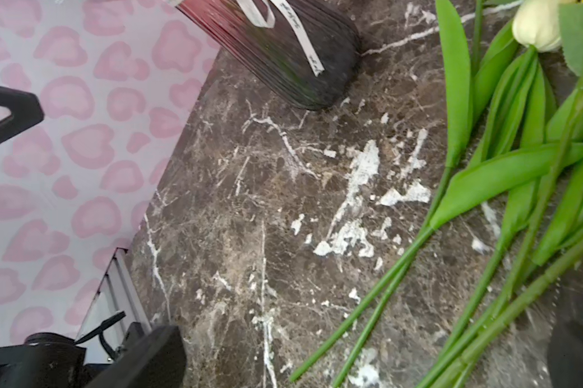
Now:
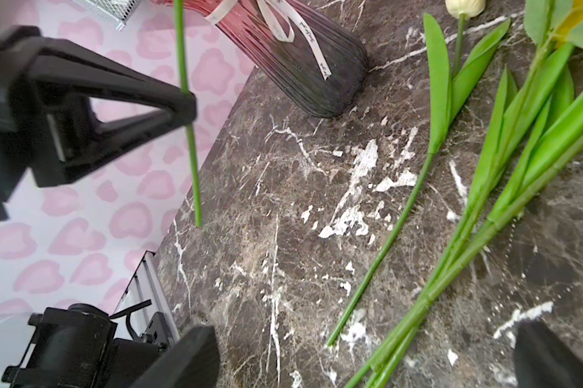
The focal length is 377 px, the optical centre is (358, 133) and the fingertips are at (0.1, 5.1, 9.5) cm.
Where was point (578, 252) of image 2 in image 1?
out of view
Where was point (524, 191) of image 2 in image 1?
[582, 232]
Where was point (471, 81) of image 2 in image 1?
[495, 77]
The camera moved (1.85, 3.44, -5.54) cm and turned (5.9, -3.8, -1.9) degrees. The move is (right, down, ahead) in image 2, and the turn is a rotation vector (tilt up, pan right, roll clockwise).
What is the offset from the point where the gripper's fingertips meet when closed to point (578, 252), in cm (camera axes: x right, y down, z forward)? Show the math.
Same point in image 1: out of view, so can't triangulate
Depth ~ 20.6 cm
Right of the camera ~ 12.1 cm
Down from the camera ~ 6.1 cm
From the fingertips = (right, down, depth) - fingertips = (12.1, 6.1, 20.6) - (0.1, 5.1, 9.5) = (12.0, 1.0, 11.1) cm
Between the fingers? no
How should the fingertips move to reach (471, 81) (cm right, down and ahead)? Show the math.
Same point in image 1: (495, 77)
Lens distortion: small
With the camera's turn undone = (495, 77) rotated by (-5.9, 3.8, 1.9) degrees = (524, 120)
Shift in x = 524 - 471 = 53 px
Pixels from centre = 524 - 358 = 166 px
Depth = (focal length * move right - pixels from centre * move ahead) / shift = (377 * 1.85 - 166 * (-5.54)) / 53 = (697.45 - (-919.64)) / 53 = 1617.09 / 53 = 30.5 cm
Right of the camera ~ 9.2 cm
Down from the camera ~ -4.0 cm
From the fingertips = (right, down, depth) - fingertips = (9.2, -4.0, 30.5) - (0.1, 5.1, 9.5) = (9.1, -9.1, 21.0) cm
Between the fingers? no
